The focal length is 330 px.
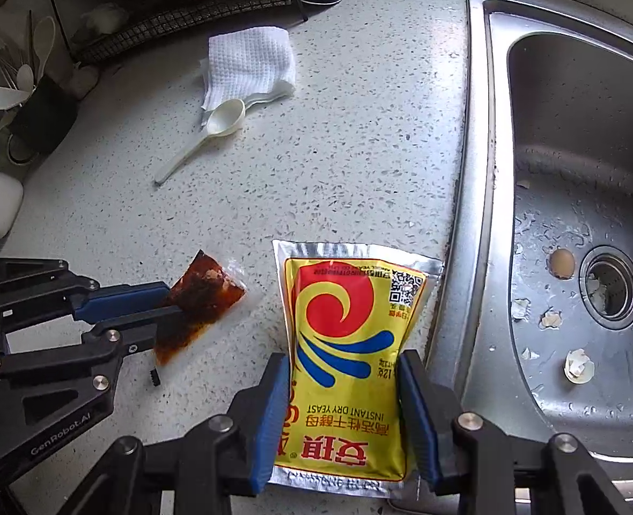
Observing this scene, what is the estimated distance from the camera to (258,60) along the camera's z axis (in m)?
0.226

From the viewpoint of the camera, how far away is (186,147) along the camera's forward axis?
209 mm

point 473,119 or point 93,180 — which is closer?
point 473,119

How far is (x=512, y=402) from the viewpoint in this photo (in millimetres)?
115

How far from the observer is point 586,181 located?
30.8cm

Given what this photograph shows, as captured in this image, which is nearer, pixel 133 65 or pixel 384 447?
pixel 384 447

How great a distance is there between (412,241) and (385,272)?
0.132 ft

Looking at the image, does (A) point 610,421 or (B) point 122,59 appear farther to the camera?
(B) point 122,59

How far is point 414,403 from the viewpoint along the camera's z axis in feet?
0.280

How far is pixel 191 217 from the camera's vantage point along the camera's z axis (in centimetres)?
19.3

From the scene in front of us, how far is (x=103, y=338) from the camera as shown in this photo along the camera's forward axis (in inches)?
4.77

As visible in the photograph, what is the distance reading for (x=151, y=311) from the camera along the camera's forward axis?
0.149 metres

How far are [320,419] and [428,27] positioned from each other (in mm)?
280

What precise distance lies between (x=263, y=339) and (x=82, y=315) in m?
0.094

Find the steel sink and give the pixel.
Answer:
(611, 124)

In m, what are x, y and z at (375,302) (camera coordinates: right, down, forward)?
(0.021, 0.016, 0.115)

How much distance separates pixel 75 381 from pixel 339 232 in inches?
5.46

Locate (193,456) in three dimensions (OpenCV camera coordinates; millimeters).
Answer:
(-29, 45, 61)
